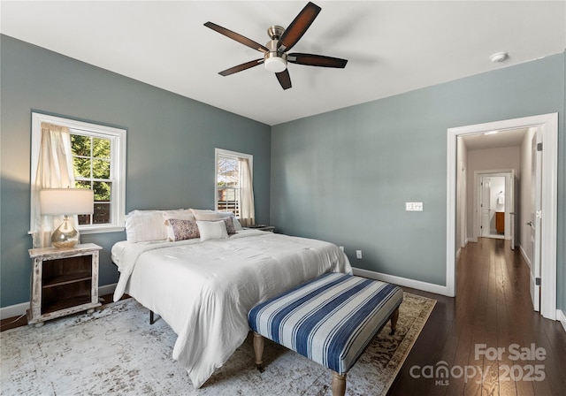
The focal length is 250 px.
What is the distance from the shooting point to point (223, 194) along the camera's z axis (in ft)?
15.3

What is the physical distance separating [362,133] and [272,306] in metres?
3.23

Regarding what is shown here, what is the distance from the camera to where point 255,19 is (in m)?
2.21

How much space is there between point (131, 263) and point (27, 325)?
3.48 feet

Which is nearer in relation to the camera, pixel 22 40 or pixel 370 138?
pixel 22 40

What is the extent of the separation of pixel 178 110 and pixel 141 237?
80.5 inches

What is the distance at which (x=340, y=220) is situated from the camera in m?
4.36

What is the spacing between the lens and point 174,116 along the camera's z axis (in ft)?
12.6

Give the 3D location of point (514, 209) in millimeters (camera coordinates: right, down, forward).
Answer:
(6367, 329, 6871)

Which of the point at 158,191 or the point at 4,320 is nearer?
the point at 4,320

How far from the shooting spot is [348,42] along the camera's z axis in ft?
8.29

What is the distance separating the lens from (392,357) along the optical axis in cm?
198

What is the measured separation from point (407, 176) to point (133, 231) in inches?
148

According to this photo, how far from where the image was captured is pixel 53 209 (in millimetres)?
2473

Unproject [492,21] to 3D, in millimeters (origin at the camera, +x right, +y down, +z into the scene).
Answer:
(1836, -1549, 2191)

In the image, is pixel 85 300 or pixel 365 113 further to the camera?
pixel 365 113

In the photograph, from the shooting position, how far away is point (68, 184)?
287cm

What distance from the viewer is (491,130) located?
2994 millimetres

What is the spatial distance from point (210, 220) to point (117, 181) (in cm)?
131

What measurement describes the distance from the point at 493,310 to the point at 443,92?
2.75 metres

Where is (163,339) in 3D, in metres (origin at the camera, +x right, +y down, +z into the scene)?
(-1.06, 1.25, 2.20)
